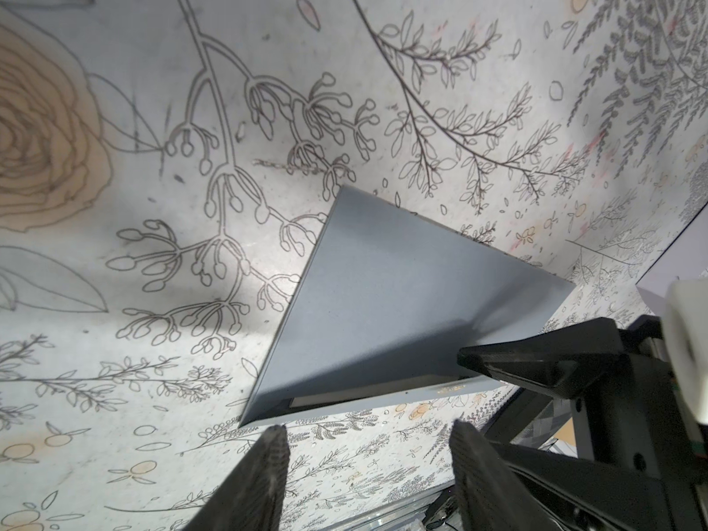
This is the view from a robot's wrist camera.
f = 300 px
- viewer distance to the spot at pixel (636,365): 0.13 metres
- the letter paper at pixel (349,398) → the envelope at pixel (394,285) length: 0.06 metres
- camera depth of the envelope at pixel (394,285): 0.13 metres
